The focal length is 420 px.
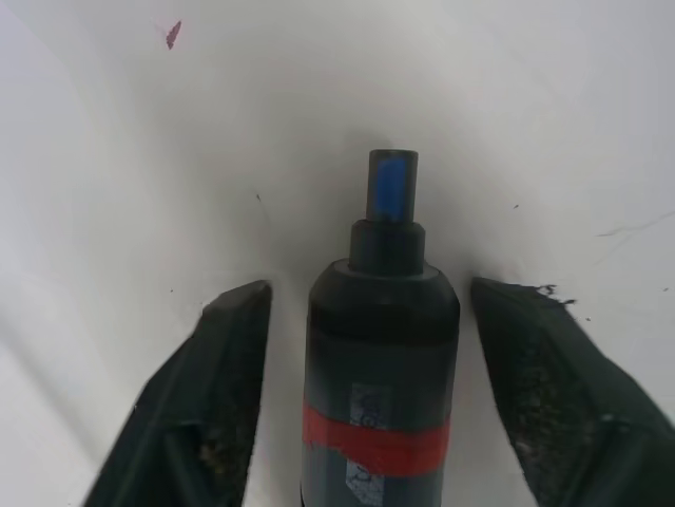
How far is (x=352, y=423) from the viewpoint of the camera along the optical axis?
0.272ft

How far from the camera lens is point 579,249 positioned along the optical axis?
0.344 feet

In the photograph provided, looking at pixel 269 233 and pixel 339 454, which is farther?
pixel 269 233

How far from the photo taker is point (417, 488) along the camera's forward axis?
0.084 metres

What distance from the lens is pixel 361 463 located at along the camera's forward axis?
0.084m

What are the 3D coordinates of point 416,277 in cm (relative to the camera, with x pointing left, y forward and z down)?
(-1.6, 8.8, 0.5)

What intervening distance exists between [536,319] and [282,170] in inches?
2.82

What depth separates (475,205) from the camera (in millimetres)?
107

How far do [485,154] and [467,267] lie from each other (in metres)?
0.029

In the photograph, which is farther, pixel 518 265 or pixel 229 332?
pixel 518 265

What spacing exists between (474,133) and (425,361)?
5.8 cm

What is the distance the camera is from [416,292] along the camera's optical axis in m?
0.084

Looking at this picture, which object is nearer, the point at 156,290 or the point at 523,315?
the point at 523,315

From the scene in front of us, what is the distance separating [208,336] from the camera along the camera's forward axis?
75 millimetres

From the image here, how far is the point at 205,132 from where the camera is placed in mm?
114

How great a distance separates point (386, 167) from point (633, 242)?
6.6 cm

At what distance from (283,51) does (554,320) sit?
0.294 feet

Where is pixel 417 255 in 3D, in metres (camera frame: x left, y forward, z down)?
(-0.016, 0.089, 0.000)

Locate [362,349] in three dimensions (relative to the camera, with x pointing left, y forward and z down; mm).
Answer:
(-4, 81, 19)

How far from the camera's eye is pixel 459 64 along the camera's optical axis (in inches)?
4.03

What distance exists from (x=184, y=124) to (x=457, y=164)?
74mm
